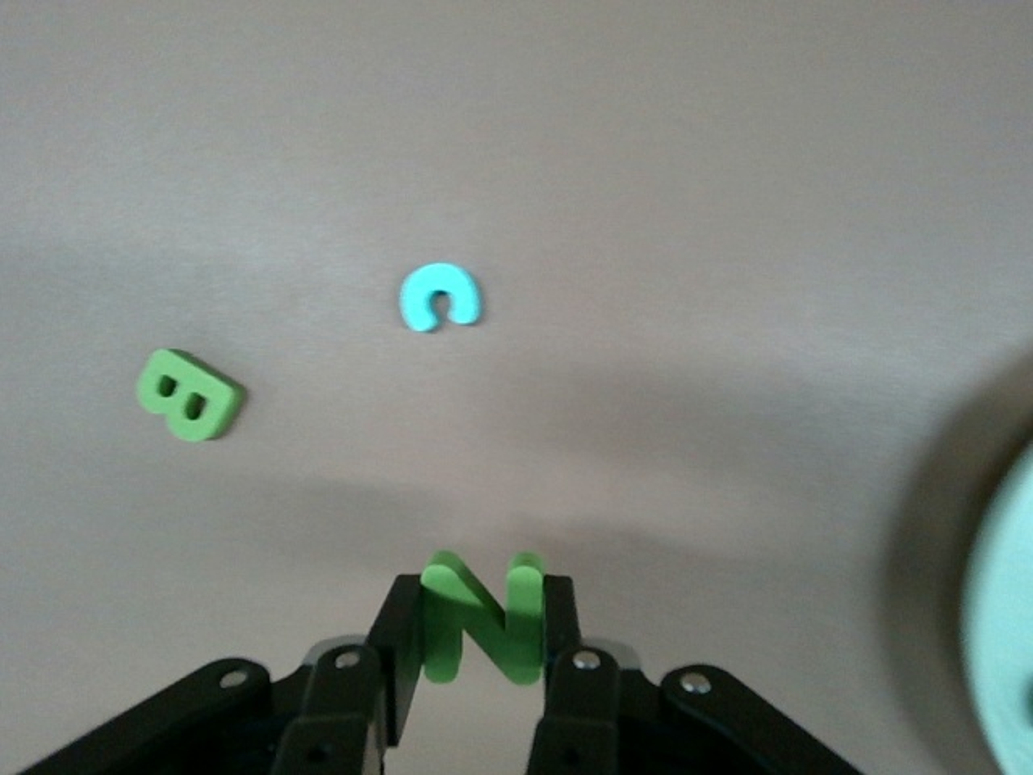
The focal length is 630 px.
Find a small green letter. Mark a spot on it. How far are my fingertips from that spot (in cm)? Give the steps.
Where the fingertips would meet: at (482, 631), depth ~ 16.4 cm
Small green letter: at (199, 402), depth ~ 21.8 cm
Forward = object depth - fingertip depth = 21.8 - 16.4 = 5.4 cm
Right of the fingertips ~ -10.3 cm
Down from the fingertips ~ -5.9 cm
Total distance = sqrt(forward**2 + right**2 + down**2) = sqrt(5.4**2 + (-10.3)**2 + (-5.9)**2) = 13.0 cm
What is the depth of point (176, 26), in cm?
20.8
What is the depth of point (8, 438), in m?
0.22
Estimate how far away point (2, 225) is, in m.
0.21
